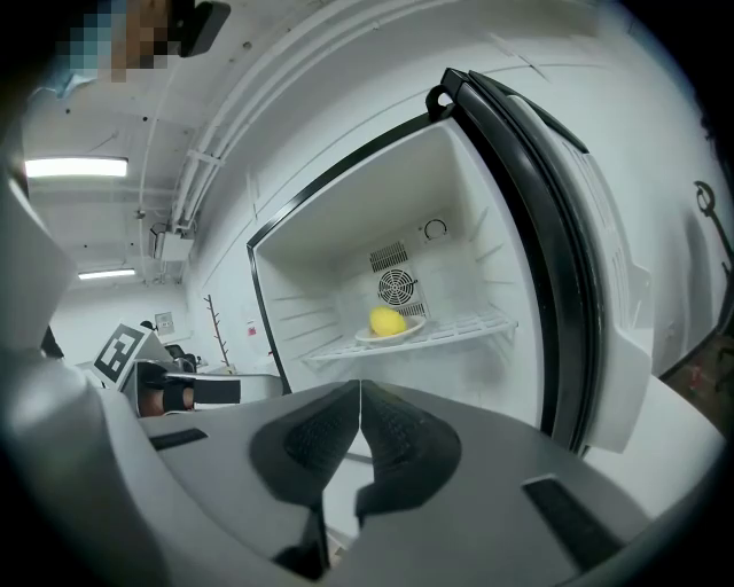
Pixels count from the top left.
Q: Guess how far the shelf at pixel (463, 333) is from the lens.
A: Around 19.5 cm
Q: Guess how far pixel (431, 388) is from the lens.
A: Around 37.2 cm
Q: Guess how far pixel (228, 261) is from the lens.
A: Around 175.9 cm
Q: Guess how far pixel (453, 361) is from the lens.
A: Around 35.0 cm
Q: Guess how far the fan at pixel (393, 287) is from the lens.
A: Around 38.5 cm
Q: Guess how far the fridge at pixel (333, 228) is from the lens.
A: Around 31.7 cm
